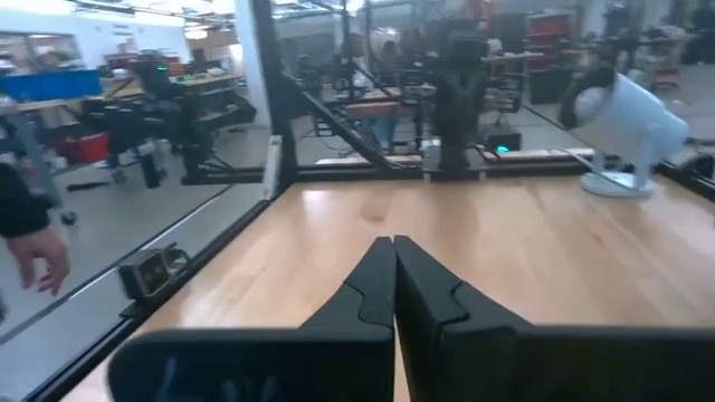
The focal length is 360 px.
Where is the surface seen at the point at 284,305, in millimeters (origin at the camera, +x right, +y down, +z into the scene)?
(-78, 117, 401)

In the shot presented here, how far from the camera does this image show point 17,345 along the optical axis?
1.503 meters

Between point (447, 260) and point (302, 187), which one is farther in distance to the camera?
point (302, 187)

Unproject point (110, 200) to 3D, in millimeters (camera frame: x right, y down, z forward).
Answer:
(-2217, 11, 3266)

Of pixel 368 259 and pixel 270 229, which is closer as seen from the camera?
pixel 368 259

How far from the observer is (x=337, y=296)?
0.223 ft

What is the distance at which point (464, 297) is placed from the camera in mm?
68

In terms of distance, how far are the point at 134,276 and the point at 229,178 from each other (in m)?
0.464

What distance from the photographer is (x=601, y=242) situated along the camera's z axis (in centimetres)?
45.6

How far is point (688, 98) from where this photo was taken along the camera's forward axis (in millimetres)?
3492

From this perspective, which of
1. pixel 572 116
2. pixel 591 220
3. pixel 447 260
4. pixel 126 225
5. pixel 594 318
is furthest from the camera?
pixel 126 225

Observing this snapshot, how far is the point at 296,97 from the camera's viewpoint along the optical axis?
75.3 cm

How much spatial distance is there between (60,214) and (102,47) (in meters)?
1.776

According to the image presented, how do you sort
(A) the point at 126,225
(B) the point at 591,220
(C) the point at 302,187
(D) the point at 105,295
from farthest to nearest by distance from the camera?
(A) the point at 126,225 → (D) the point at 105,295 → (C) the point at 302,187 → (B) the point at 591,220

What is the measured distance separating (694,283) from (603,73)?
362 mm

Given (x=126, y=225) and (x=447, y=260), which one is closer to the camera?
(x=447, y=260)

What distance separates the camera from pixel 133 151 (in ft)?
2.435

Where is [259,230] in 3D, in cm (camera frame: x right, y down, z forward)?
(-15.6, 5.1, 59.5)

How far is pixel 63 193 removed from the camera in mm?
3477

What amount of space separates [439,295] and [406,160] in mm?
762

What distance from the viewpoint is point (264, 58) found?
716 mm

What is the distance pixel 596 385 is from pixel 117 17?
4.717m

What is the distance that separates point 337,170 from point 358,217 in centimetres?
23.8
